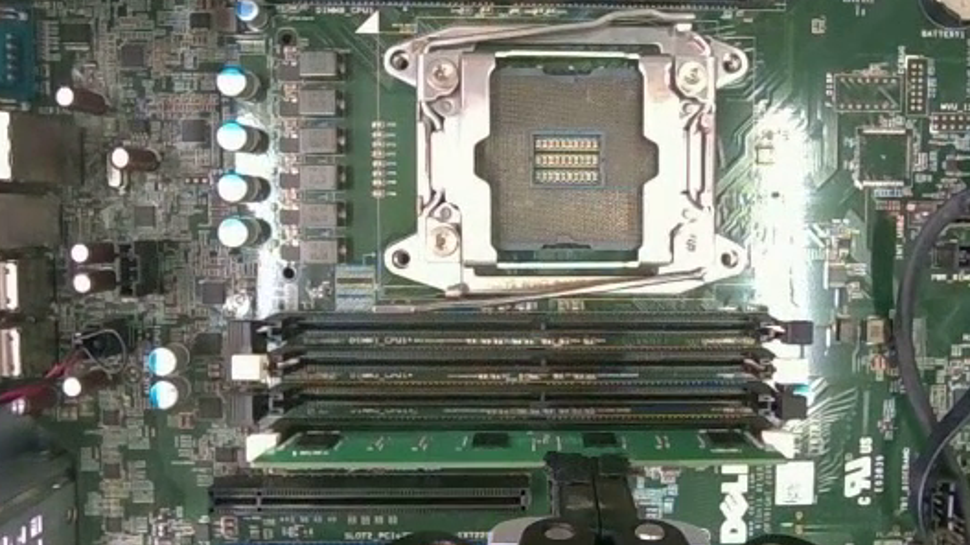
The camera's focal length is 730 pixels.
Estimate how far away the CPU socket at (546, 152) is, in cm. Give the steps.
True span ≈ 8.3 cm
Opposite edges: (418, 152), (713, 152)
Span in pixels = 713 − 418 = 295 px
Depth = focal length × true span ÷ span in pixels = 730 × 8.3 ÷ 295 = 20.5 cm
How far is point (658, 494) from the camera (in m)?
0.21
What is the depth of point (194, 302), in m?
0.21
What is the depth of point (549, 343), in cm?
20.9
